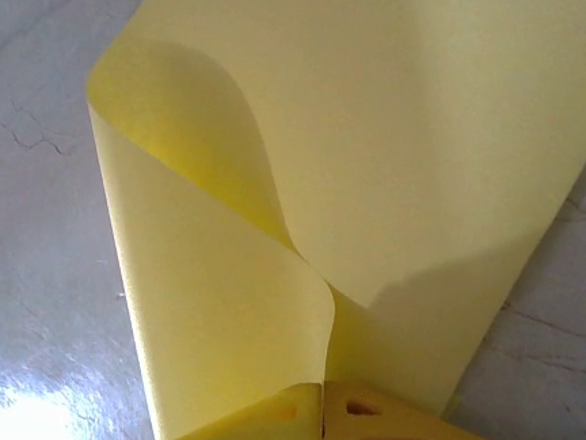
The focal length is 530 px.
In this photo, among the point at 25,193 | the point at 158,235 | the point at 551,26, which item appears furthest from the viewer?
the point at 25,193

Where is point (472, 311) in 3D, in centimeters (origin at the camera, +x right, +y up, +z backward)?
(2.6, -1.3, -7.7)

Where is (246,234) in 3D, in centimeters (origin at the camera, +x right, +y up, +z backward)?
(-0.9, -0.3, -10.6)

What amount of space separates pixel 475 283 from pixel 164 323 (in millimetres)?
75

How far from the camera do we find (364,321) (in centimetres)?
8.9

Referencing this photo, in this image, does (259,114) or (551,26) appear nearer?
(551,26)

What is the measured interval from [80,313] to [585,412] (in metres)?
0.13

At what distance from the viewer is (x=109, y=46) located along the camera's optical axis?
0.13 metres

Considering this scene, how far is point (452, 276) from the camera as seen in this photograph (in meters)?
0.08

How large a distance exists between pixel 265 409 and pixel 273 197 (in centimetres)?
3.8

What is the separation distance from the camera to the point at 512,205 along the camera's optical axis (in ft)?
0.24

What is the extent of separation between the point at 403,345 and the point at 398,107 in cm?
3.8

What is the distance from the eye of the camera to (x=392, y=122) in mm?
83

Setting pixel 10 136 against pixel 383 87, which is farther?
pixel 10 136

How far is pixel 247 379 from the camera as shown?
108 mm

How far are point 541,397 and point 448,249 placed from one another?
0.078ft

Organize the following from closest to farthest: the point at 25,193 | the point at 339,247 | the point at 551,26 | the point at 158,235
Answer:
the point at 551,26 → the point at 339,247 → the point at 158,235 → the point at 25,193

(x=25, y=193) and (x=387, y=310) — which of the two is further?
(x=25, y=193)

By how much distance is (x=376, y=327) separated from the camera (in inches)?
3.44

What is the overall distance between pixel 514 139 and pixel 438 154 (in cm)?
1.1

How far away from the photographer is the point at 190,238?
11.7 cm

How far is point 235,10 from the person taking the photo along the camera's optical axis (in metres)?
0.10

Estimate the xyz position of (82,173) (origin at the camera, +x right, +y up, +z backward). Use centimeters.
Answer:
(-5.7, 1.3, -14.7)
